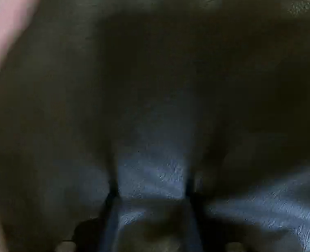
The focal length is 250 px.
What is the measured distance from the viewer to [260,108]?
124mm

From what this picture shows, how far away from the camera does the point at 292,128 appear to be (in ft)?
0.392

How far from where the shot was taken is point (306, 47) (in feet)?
0.370

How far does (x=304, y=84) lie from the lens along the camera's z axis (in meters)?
0.115

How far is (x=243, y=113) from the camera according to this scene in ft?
0.415

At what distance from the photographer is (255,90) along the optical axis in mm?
124

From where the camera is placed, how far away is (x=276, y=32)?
0.118 metres

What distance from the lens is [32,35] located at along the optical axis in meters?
0.185
